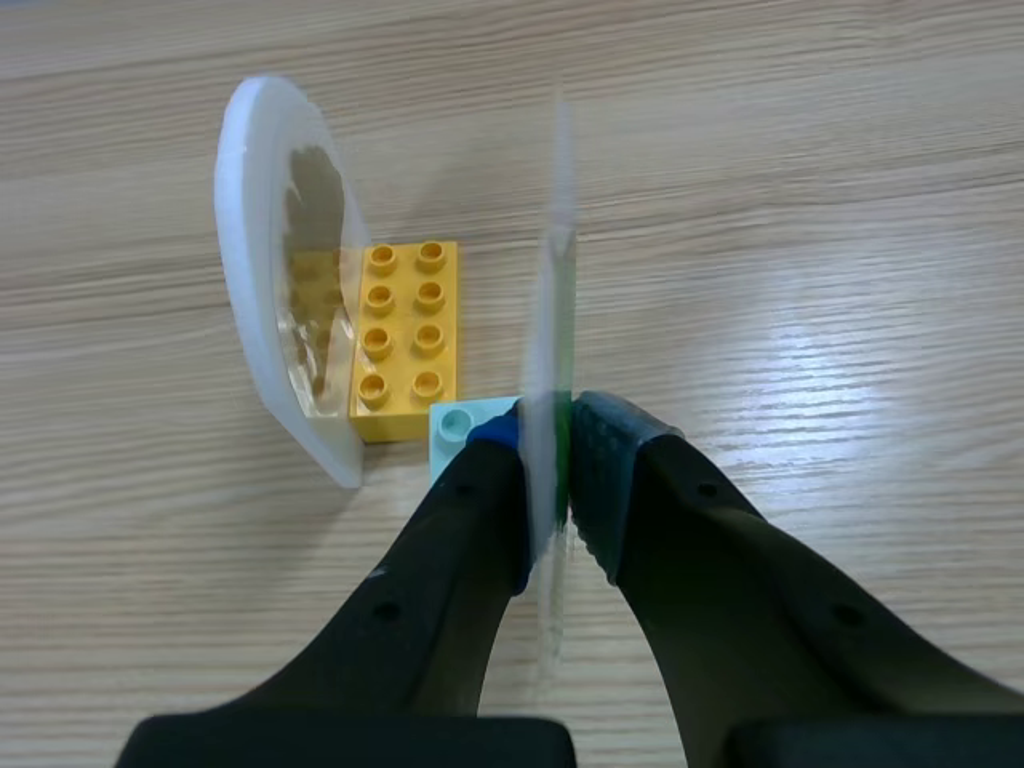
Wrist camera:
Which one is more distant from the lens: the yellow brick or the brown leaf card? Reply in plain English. Out of the yellow brick and the brown leaf card, the one further from the camera is the yellow brick.
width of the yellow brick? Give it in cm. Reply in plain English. The width of the yellow brick is 3.0 cm.
